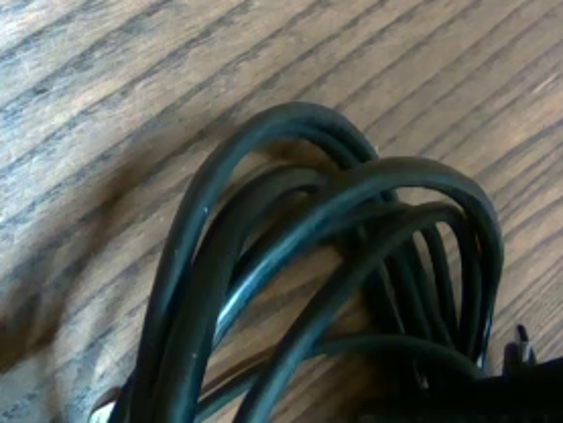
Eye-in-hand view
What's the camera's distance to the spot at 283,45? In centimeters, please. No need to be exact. The depth is 13 centimeters.
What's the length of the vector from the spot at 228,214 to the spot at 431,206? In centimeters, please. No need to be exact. Somewhere around 6 centimeters.
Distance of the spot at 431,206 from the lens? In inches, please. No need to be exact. About 6 inches.
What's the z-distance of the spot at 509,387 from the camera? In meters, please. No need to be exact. Depth: 0.14 meters.
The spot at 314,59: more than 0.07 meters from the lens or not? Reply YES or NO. YES
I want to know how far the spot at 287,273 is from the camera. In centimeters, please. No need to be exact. About 14 centimeters.
